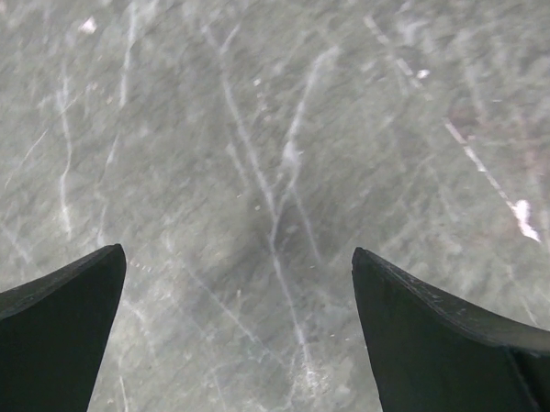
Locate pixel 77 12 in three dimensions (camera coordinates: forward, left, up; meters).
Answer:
(0.296, 0.152, 0.149)

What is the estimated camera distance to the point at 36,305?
8.6 cm

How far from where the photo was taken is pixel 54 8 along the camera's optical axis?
295mm

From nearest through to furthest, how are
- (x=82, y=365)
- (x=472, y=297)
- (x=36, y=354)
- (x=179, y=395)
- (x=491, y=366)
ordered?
(x=491, y=366) < (x=36, y=354) < (x=82, y=365) < (x=179, y=395) < (x=472, y=297)

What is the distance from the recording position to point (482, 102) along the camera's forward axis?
1.027ft

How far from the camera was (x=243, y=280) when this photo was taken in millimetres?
283

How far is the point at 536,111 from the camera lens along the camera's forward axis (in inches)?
12.41

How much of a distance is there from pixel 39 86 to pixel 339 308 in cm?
27.6

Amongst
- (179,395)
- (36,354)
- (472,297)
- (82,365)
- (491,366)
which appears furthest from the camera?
(472,297)

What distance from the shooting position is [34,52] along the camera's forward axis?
290mm

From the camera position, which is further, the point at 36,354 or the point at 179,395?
the point at 179,395

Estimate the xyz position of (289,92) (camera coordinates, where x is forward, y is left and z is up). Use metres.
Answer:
(0.302, -0.011, 0.086)

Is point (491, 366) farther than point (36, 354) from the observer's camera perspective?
No

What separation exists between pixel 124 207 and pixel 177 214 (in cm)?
3.9

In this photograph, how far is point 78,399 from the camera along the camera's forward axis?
0.357 feet

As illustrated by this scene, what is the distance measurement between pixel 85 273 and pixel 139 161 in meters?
0.188

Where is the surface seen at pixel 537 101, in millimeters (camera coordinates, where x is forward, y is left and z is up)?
(316, -203, 81)

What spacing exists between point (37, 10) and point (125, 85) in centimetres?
9.3

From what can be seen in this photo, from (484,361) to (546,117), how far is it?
1.044ft

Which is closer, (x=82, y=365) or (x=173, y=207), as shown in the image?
(x=82, y=365)

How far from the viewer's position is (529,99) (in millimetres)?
316

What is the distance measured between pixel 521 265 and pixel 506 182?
0.063m

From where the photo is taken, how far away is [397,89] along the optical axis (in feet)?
1.013
